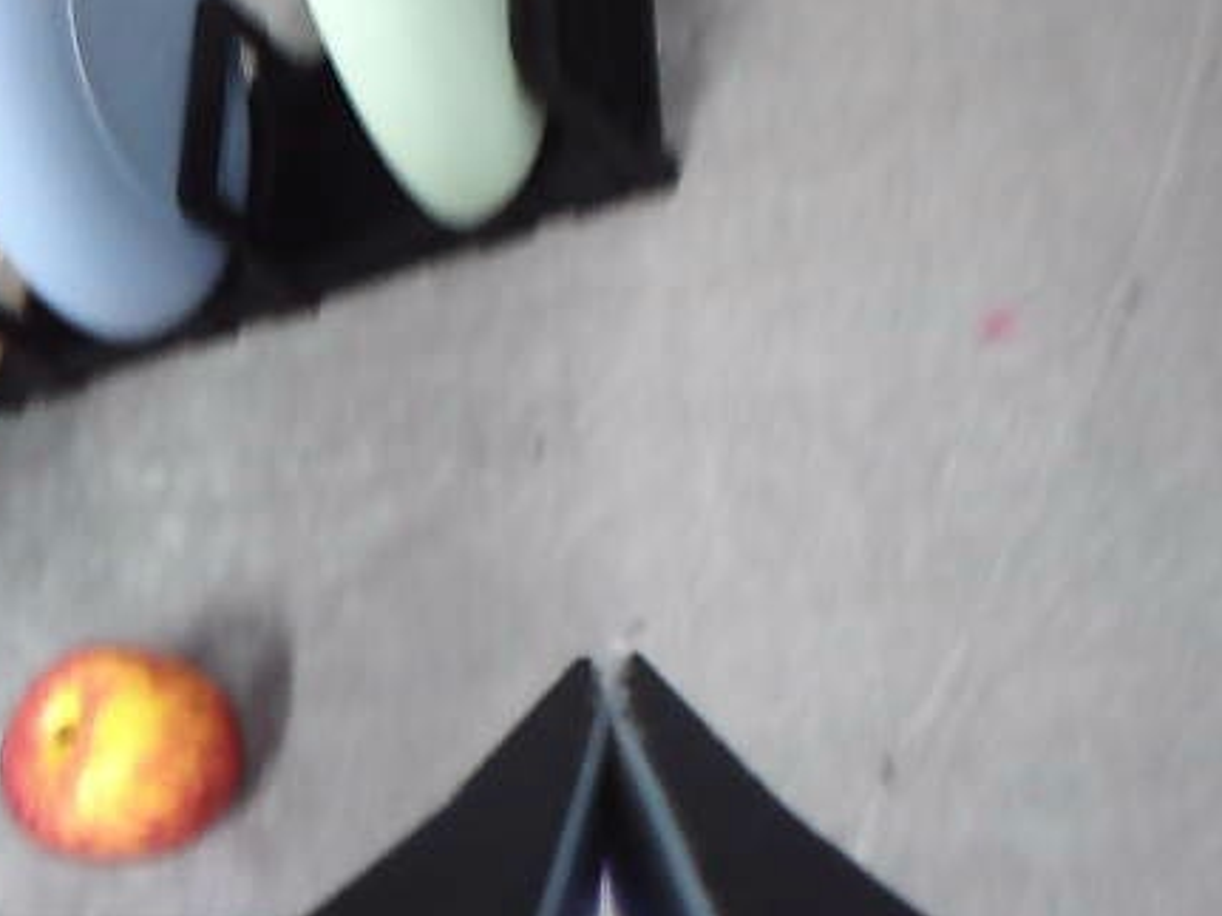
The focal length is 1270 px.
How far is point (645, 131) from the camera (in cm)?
43.6
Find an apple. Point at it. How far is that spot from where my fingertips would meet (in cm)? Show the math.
Where the fingertips would meet: pixel (613, 687), depth ≈ 13.4 cm
Apple: pixel (123, 758), depth ≈ 41.8 cm
Forward = object depth - fingertip depth = 41.8 - 13.4 = 28.4 cm
Right of the fingertips ≈ -16.0 cm
Down from the fingertips ≈ 7.7 cm
Total distance = sqrt(forward^2 + right^2 + down^2) = sqrt(28.4^2 + (-16.0)^2 + 7.7^2) = 33.5 cm
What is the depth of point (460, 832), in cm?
9.2
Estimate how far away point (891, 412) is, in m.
0.38
